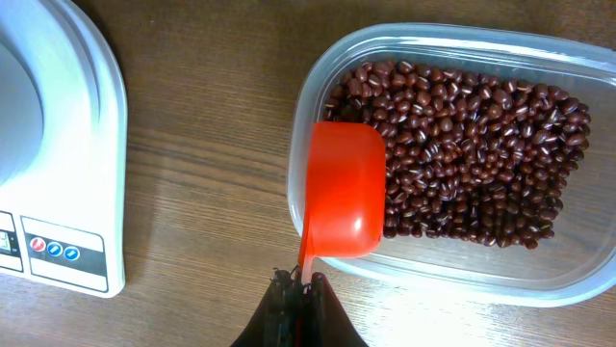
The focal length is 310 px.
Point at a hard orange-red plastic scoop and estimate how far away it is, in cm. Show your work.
Position in the image: (345, 174)
Endpoints: (339, 257), (351, 123)
Apparent span = √((351 - 339)² + (257 - 123)²) = 135 px
Real span ≈ 5.2 cm
Depth = focal length × real span / apparent span = 310 × 5.2 / 135 = 11.9 cm
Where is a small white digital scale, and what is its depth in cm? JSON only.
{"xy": [63, 95], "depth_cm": 18.9}
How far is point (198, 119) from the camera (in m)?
0.223
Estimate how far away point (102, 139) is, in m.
0.207
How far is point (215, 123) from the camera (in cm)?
22.2
